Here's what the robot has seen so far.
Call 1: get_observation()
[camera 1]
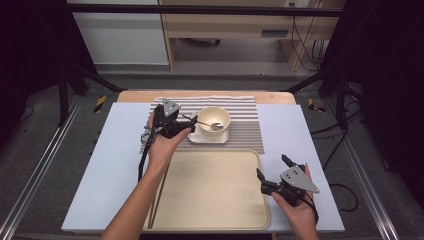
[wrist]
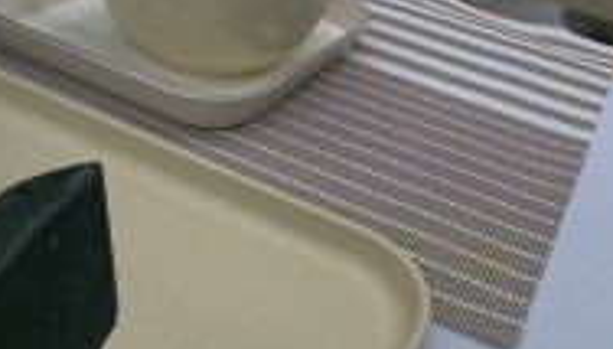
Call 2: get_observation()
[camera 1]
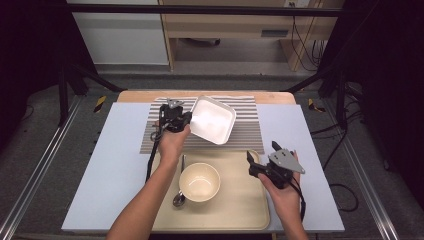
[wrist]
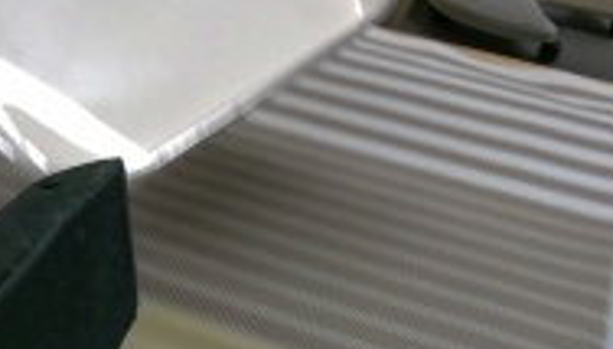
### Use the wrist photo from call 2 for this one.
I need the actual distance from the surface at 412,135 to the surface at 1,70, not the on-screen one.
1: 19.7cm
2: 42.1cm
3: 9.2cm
1: 19.7cm

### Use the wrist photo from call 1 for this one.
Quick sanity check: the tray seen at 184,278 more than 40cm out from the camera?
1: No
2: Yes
1: No

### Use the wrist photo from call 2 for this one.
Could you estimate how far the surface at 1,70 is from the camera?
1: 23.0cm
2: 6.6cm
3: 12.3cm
1: 23.0cm

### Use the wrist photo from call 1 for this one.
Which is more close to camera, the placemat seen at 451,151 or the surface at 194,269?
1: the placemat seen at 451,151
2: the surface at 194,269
2: the surface at 194,269

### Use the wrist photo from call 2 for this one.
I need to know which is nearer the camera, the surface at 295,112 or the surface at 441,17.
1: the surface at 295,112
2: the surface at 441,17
1: the surface at 295,112

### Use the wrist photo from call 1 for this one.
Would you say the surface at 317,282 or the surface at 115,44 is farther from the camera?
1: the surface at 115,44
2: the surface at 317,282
1: the surface at 115,44

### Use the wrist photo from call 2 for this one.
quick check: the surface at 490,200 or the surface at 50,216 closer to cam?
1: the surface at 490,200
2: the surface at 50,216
2: the surface at 50,216

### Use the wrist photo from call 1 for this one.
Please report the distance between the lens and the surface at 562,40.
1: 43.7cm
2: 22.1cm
1: 43.7cm

